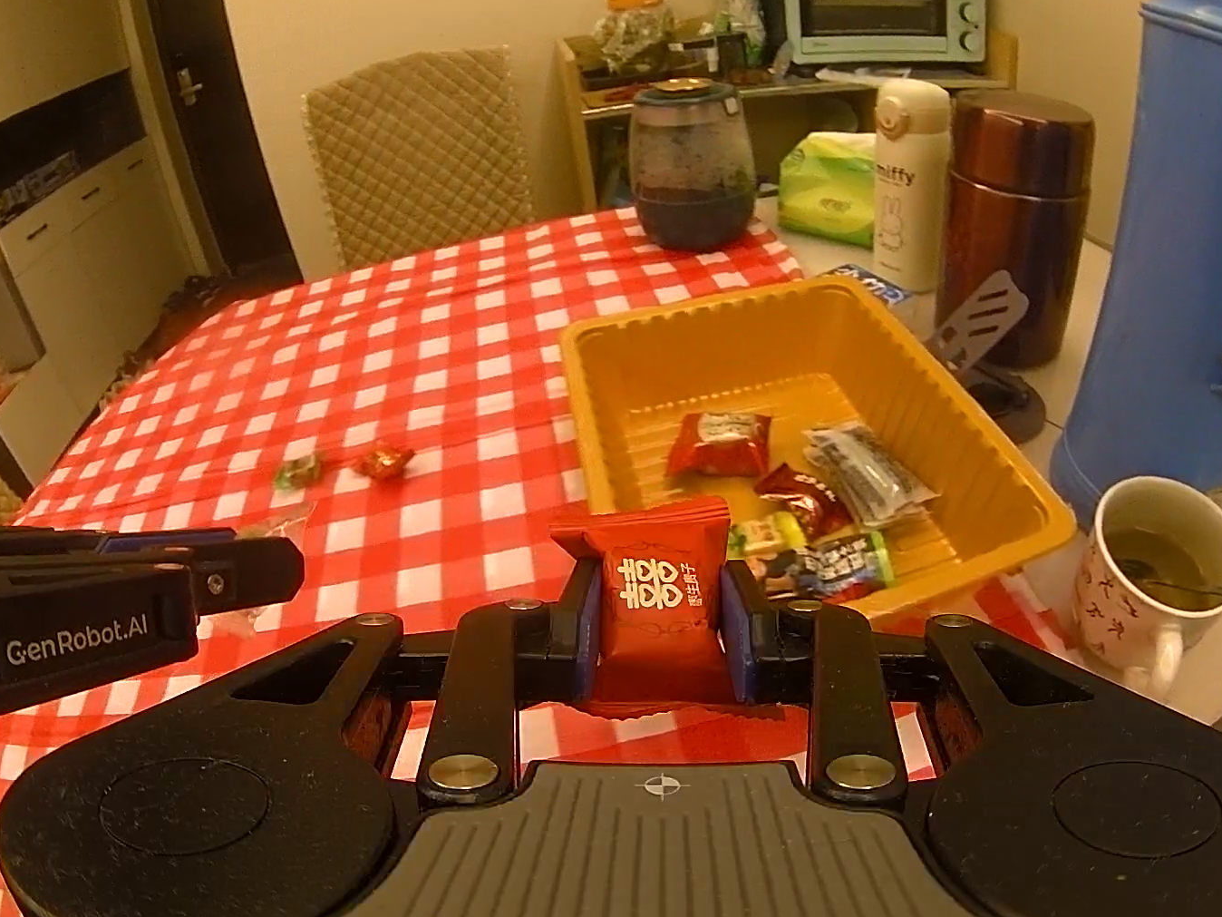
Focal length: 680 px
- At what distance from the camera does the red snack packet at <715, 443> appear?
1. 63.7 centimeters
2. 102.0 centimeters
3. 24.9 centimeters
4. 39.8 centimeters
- 4. 39.8 centimeters
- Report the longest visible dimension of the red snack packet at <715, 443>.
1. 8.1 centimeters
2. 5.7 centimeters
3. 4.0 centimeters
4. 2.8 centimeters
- 2. 5.7 centimeters
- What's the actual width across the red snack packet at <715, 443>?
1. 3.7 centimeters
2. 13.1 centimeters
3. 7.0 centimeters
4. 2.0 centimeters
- 1. 3.7 centimeters
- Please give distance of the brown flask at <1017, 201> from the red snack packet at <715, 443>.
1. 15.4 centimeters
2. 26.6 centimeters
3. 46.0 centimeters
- 2. 26.6 centimeters
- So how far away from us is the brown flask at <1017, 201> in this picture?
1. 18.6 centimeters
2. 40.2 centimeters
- 2. 40.2 centimeters
